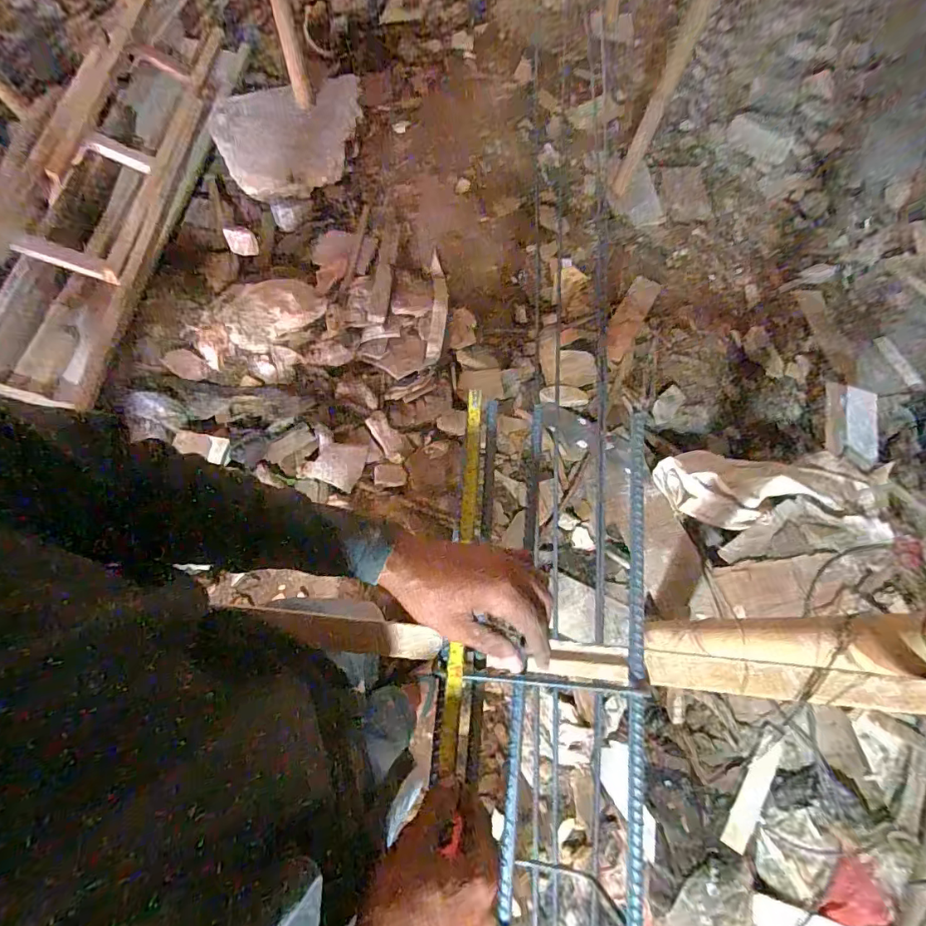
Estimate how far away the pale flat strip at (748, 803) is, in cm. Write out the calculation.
Edges: (783, 737), (734, 852)
Physical size ≈ 28.0 cm
Size in pixels = √((783 − 734)² + (852 − 737)²) = 125 px
Focal length ≈ 490 px
Depth = focal length × physical size ÷ size in pixels = 490 × 28.0 ÷ 125 = 109.8 cm
